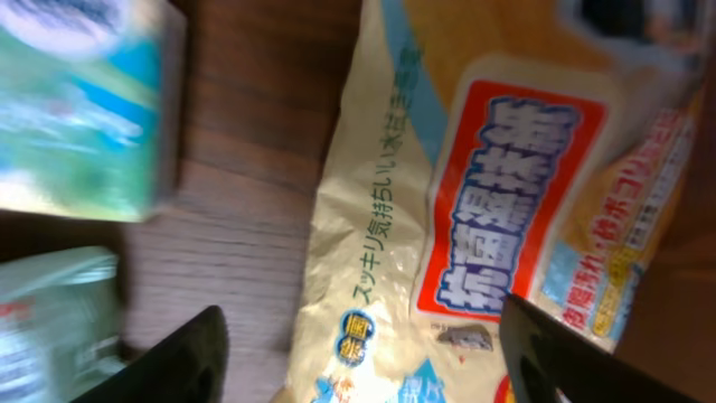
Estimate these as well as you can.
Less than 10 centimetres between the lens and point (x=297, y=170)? Nope
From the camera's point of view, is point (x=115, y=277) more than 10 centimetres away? Yep
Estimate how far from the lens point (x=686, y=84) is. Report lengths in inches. 4.2 inches
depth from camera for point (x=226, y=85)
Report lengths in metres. 0.143 metres
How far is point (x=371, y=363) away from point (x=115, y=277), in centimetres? 11.1 centimetres
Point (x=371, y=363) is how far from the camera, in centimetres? 13.1 centimetres
